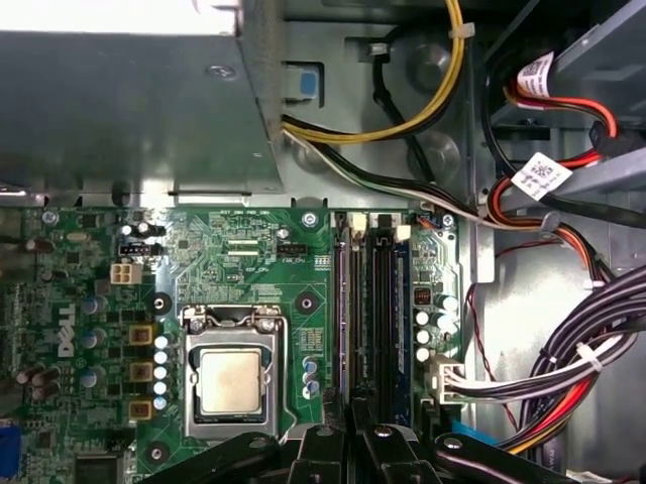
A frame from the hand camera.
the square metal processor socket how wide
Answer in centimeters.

Roughly 3.1 centimeters

